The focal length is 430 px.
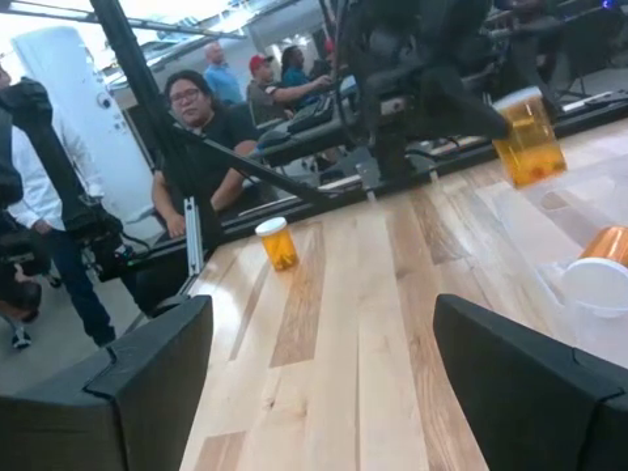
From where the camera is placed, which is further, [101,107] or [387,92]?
[101,107]

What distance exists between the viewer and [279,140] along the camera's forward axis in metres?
0.53

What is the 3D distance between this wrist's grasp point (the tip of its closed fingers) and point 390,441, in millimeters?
224

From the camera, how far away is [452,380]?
9.9 centimetres

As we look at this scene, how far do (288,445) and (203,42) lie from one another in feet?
14.19

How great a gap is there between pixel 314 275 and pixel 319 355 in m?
0.16

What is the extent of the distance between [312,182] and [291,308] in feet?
1.09

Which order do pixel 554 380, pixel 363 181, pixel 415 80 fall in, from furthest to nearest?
pixel 363 181
pixel 415 80
pixel 554 380

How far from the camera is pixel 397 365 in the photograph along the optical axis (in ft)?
1.17

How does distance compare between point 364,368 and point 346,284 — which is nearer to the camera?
point 364,368

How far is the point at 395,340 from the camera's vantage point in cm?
38.6

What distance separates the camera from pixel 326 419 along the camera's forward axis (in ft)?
1.08

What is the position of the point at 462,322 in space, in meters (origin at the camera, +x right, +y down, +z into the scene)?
(0.032, 0.019, 0.094)

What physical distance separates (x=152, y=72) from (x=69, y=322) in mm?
2985

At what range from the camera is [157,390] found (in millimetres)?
70

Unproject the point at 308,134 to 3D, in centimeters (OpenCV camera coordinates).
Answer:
(-0.8, -12.3, 51.6)

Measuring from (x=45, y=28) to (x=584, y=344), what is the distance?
160.08 inches

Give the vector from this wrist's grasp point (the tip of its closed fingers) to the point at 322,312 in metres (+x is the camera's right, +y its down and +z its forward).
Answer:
(0.005, 0.065, 0.360)

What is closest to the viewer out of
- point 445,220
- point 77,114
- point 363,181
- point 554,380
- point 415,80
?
point 554,380

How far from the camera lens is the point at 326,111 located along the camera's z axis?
0.51 meters

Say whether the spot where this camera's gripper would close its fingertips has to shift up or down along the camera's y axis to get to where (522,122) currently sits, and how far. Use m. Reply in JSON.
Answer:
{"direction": "up", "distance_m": 0.102}

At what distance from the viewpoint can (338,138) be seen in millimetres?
512

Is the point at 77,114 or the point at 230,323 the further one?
the point at 77,114

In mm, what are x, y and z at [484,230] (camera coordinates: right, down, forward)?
(196, -5, 505)

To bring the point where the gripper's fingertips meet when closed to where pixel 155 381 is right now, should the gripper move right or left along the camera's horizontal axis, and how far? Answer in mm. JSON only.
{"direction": "left", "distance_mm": 29}

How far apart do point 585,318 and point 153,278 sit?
2.490 feet

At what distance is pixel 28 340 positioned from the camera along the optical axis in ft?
10.02
